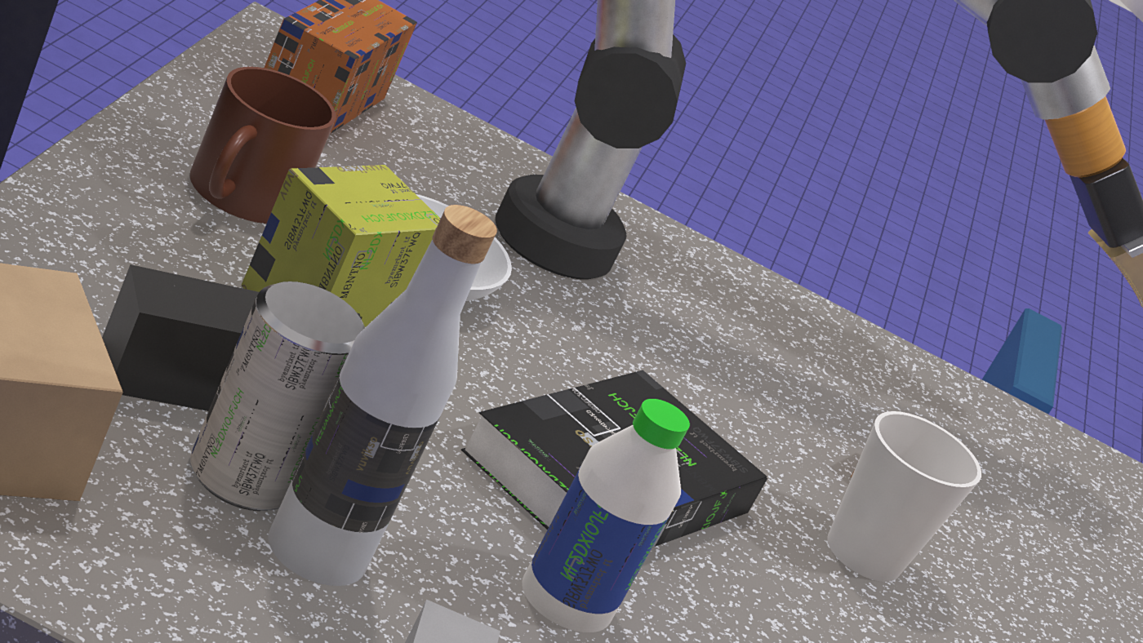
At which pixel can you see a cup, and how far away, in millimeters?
(900, 494), 1491 millimeters

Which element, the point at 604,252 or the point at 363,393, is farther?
the point at 604,252

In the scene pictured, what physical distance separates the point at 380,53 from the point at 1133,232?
58.7 cm

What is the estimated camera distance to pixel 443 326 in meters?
1.210

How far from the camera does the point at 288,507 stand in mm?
1270

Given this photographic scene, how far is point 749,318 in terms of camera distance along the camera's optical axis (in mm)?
1791

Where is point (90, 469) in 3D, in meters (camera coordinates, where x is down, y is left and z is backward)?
(0.081, 0.262, -1.234)

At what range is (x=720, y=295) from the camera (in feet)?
5.917

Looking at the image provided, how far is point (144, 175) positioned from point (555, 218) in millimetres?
316

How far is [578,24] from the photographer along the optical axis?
402.0cm

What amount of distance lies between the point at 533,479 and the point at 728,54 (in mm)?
2877

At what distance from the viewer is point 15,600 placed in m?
1.157

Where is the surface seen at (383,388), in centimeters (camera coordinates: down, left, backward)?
(3.6, 10.1, -121.3)

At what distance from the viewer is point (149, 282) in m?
1.348

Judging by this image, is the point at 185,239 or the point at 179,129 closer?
the point at 185,239

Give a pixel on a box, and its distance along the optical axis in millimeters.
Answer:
[344,236], 1435 millimeters

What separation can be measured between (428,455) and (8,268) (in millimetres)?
302

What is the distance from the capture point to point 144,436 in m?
1.322

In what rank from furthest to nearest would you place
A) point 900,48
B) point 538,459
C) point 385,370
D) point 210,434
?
point 900,48, point 538,459, point 210,434, point 385,370
